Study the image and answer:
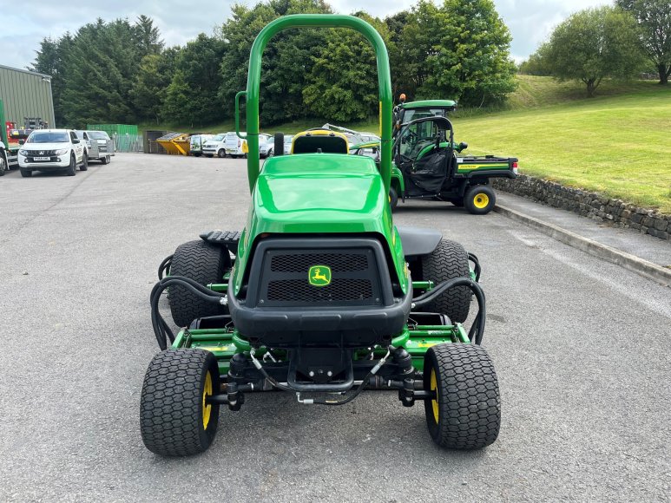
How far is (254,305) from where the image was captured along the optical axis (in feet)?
9.98

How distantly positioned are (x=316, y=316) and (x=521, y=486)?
1.39 metres

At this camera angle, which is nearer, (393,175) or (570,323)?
(570,323)

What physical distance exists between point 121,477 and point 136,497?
0.22 m

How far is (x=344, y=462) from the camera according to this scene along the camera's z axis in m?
3.19

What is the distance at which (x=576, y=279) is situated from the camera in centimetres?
715

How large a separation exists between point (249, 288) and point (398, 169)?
1001cm

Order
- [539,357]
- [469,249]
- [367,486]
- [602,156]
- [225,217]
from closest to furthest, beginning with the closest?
[367,486]
[539,357]
[469,249]
[225,217]
[602,156]

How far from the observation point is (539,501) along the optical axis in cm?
286

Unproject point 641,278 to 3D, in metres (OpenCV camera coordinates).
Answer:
(3.84, 0.34, 7.19)

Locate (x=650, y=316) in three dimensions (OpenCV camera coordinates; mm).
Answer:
(3174, 651, 5758)

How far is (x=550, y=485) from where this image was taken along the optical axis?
9.79 ft

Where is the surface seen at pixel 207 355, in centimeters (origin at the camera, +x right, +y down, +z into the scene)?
(-74, 60, 331)

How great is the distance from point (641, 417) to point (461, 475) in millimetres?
1454

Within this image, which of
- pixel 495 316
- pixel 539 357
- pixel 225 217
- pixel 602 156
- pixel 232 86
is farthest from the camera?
pixel 232 86

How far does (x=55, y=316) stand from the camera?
566 centimetres

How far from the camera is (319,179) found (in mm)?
3529

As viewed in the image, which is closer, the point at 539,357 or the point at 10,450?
the point at 10,450

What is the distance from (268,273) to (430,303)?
2.14 metres

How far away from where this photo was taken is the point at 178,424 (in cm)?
305

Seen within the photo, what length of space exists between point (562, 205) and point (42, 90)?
80.9ft

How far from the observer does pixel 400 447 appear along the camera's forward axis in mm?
3338

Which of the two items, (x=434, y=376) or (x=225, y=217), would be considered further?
(x=225, y=217)
